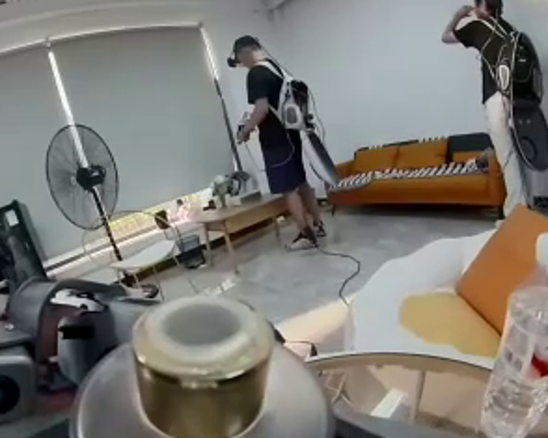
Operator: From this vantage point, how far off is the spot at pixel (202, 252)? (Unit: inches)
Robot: About 117.1 in.
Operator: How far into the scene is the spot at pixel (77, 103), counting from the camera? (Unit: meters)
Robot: About 2.344 m.
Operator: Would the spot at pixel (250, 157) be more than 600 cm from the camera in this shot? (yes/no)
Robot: No.
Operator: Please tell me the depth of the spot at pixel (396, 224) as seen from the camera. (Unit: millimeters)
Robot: About 2567 mm.
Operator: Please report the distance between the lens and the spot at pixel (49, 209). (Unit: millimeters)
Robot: About 2167 mm.
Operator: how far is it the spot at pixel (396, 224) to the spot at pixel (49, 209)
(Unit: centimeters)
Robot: About 324.5 cm.
